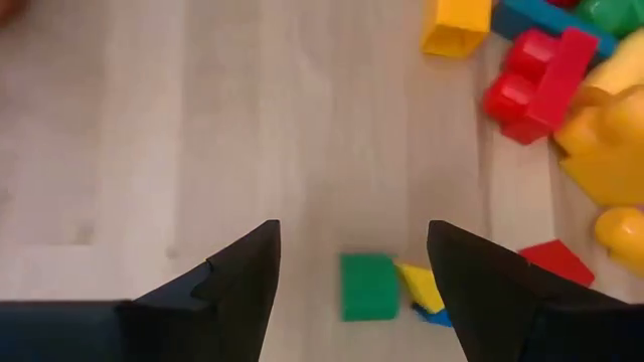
Question: Which half of the photo, left or right, would you crop off to keep the red block at (548,255)?
Answer: left

Question: In image pixel coordinates, with x growing rightward, does the small green block at (367,269) have a larger x value than the red block at (548,255)?
Answer: no

Question: Should a gripper that must stay clear of the blue block at (519,15) avoid moving right from the small green block at (367,269), as seen by the camera?
Answer: yes

Question: Does a push to the left in the image carry the yellow block at (419,277) away from or toward the blue block at (519,15)?
Answer: away from

